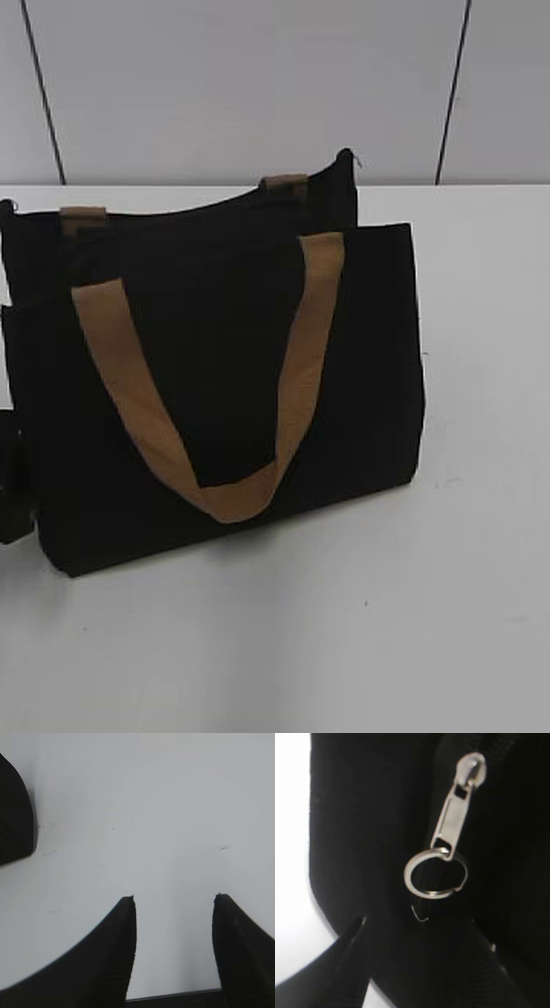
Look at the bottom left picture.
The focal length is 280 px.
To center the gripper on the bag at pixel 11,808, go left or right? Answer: left
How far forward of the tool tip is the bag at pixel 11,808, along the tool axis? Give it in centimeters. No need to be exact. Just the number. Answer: 26
